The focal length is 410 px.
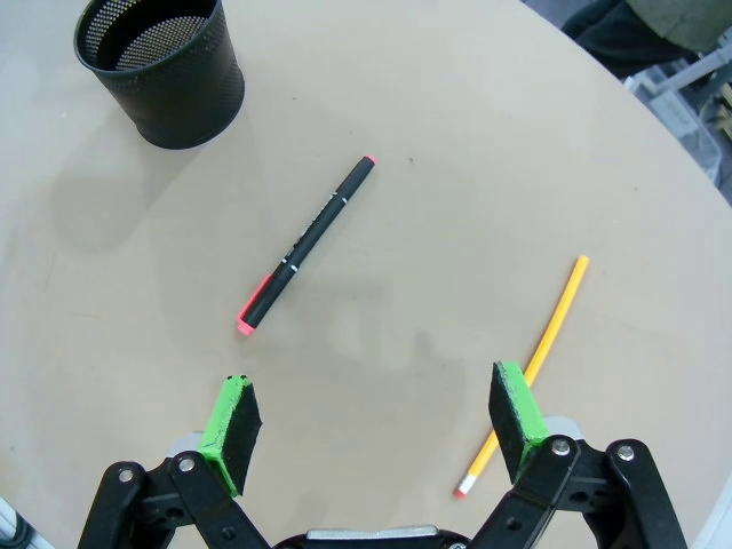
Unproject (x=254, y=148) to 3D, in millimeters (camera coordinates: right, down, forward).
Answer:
(-71, -87, 249)

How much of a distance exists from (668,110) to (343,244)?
1700mm

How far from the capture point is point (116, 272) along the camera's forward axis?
0.229m

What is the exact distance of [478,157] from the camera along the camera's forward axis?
26.8cm

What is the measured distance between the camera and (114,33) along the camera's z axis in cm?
17.7

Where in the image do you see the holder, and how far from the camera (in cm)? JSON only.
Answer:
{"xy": [161, 69], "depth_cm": 15.8}

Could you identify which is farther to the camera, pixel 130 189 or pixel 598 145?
pixel 598 145

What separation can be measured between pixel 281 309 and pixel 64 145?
20.0cm

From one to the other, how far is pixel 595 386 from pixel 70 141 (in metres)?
0.416

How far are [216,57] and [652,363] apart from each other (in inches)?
14.45

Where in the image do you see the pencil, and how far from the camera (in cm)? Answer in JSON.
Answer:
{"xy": [548, 331], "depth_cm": 26.0}

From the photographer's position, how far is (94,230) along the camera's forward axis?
22.9 cm

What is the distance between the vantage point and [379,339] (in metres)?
0.249

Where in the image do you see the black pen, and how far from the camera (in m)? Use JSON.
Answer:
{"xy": [307, 244], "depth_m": 0.241}

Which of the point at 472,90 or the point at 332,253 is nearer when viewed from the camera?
the point at 332,253

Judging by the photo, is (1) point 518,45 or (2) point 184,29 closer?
(2) point 184,29

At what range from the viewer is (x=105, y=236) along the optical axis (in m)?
0.230

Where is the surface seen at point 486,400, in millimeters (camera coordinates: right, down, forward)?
(77, 75, 254)

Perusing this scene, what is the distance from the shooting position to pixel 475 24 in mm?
279

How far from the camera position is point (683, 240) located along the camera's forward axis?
29.1 centimetres
